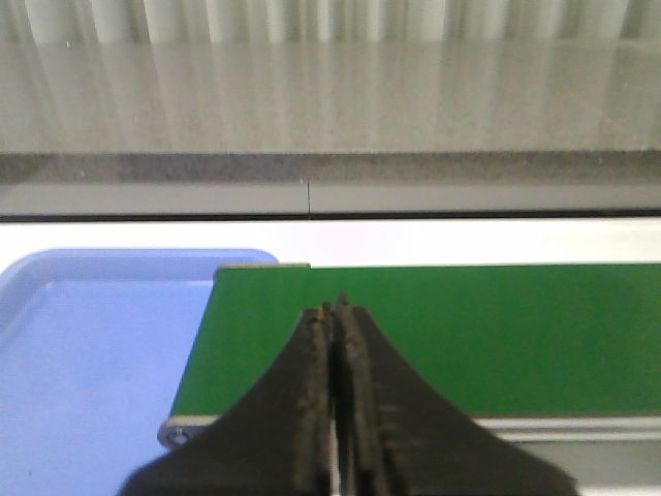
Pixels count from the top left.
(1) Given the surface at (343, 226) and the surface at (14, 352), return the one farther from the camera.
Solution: Measured from the camera, the farther of the surface at (343, 226) and the surface at (14, 352) is the surface at (343, 226).
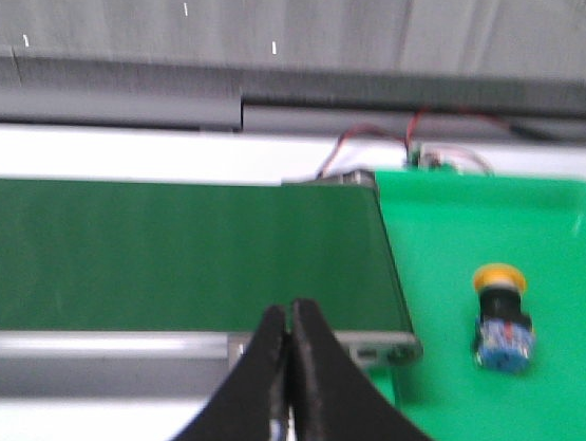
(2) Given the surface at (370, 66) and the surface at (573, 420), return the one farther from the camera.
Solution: Measured from the camera, the farther of the surface at (370, 66) and the surface at (573, 420) is the surface at (370, 66).
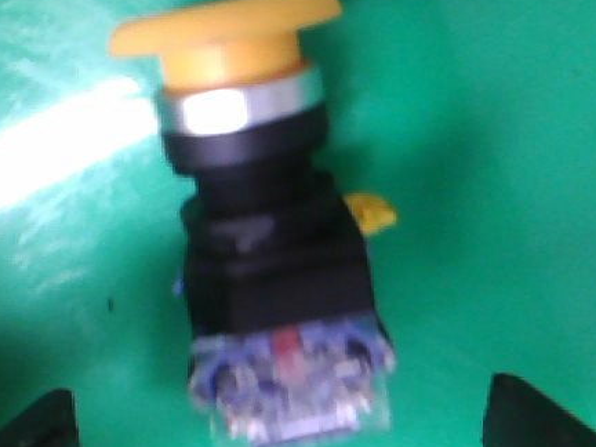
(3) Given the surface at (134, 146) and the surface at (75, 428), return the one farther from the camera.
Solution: Measured from the camera, the farther of the surface at (134, 146) and the surface at (75, 428) is the surface at (134, 146).
